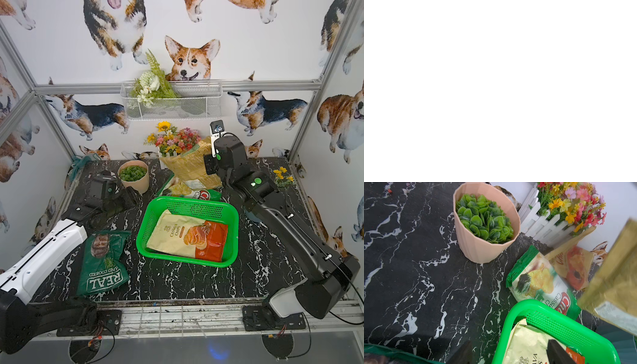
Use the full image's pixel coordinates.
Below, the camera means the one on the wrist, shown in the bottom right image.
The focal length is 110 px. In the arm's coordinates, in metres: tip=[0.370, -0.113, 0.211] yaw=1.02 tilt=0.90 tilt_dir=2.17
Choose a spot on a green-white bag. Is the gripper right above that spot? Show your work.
Green-white bag: at (537, 284)
Going straight down, the gripper lands at: (472, 331)
Offset right in the image ~ 0.183 m
Offset up in the image ~ 0.125 m
Image right, in the arm's axes = (cos(yaw), sin(yaw)) = (cos(1.02), sin(1.02)) = (0.523, 0.852)
Image up, in the arm's axes = (-sin(yaw), cos(yaw)) = (-0.852, 0.523)
Move = offset right * image right + offset up * image up = 0.183 * (0.523, 0.852) + 0.125 * (-0.852, 0.523) = (-0.011, 0.221) m
Target = tip + move = (0.370, -0.113) + (-0.011, 0.221) = (0.359, 0.108) m
Length of the move = sqrt((-0.011)**2 + 0.221**2) = 0.221 m
Lined up (within 0.02 m)? 0.221 >= 0.02, so no
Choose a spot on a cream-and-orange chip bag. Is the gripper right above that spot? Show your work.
Cream-and-orange chip bag: at (525, 357)
Going straight down, the gripper lands at: (472, 331)
Offset right in the image ~ 0.118 m
Offset up in the image ~ -0.055 m
Image right, in the arm's axes = (cos(yaw), sin(yaw)) = (cos(1.02), sin(1.02)) = (0.523, 0.852)
Image up, in the arm's axes = (-sin(yaw), cos(yaw)) = (-0.852, 0.523)
Move = offset right * image right + offset up * image up = 0.118 * (0.523, 0.852) + (-0.055) * (-0.852, 0.523) = (0.109, 0.072) m
Target = tip + move = (0.370, -0.113) + (0.109, 0.072) = (0.479, -0.041) m
Length of the move = sqrt(0.109**2 + 0.072**2) = 0.131 m
Lined up (within 0.02 m)? 0.131 >= 0.02, so no
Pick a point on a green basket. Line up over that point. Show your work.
Green basket: at (572, 333)
Going straight down, the gripper lands at: (472, 331)
Offset right in the image ~ 0.247 m
Offset up in the image ~ -0.009 m
Image right, in the arm's axes = (cos(yaw), sin(yaw)) = (cos(1.02), sin(1.02)) = (0.523, 0.852)
Image up, in the arm's axes = (-sin(yaw), cos(yaw)) = (-0.852, 0.523)
Move = offset right * image right + offset up * image up = 0.247 * (0.523, 0.852) + (-0.009) * (-0.852, 0.523) = (0.137, 0.206) m
Target = tip + move = (0.370, -0.113) + (0.137, 0.206) = (0.507, 0.093) m
Length of the move = sqrt(0.137**2 + 0.206**2) = 0.247 m
Already lined up (within 0.02 m)? 0.247 >= 0.02, so no
